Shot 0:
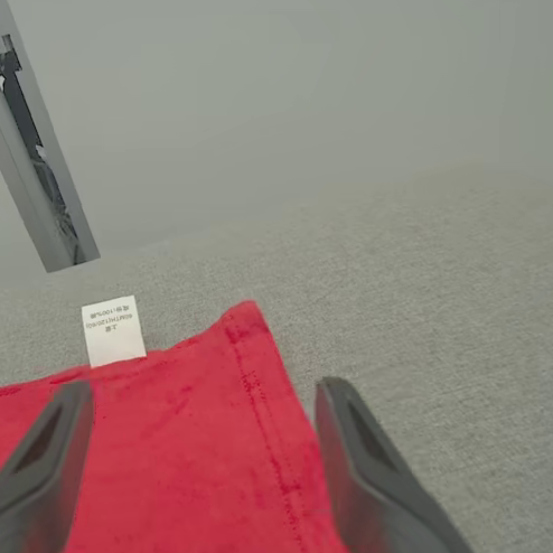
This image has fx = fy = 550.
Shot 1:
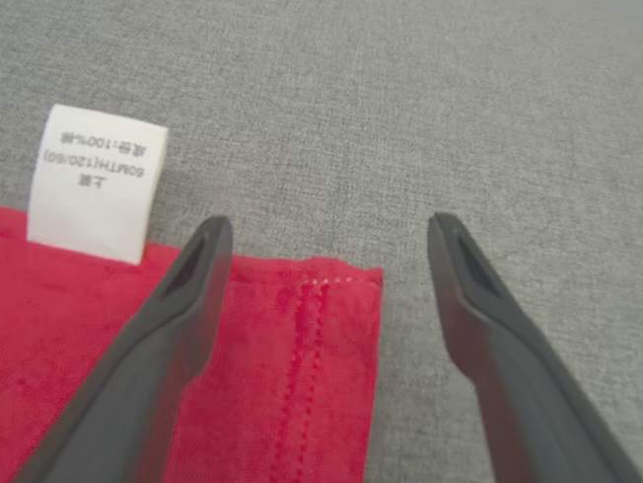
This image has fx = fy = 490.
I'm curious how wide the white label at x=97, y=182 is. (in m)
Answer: 0.025
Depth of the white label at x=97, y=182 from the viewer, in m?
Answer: 0.102
